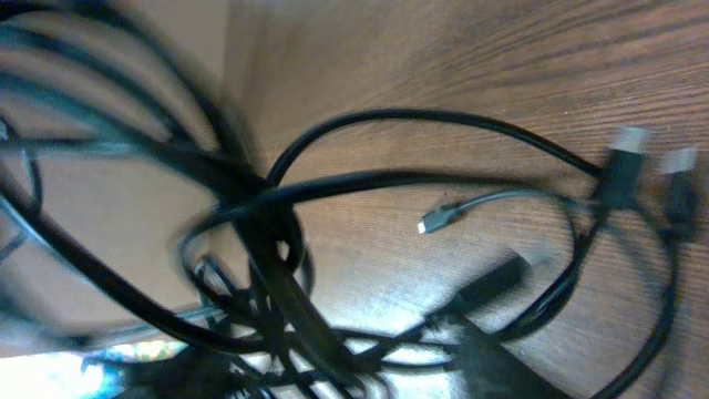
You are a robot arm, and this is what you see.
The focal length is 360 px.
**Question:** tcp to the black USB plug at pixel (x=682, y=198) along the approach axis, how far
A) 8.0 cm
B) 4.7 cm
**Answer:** B

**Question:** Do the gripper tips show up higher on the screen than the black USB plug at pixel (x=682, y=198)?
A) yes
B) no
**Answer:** B

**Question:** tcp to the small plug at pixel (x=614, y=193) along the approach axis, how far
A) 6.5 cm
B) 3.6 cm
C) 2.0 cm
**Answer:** A

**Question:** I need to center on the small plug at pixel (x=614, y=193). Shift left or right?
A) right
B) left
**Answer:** A

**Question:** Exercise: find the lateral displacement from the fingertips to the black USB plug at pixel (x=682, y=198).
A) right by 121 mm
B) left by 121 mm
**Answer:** A

